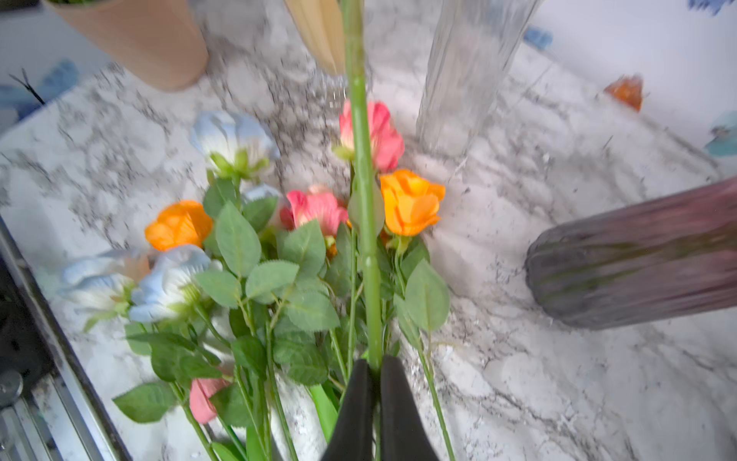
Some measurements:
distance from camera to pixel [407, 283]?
0.236 meters.

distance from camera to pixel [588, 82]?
0.374 meters.

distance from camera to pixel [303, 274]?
0.224 meters.

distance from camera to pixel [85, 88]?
0.390 meters.

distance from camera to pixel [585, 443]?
0.246 meters.

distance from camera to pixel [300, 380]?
0.215 meters.

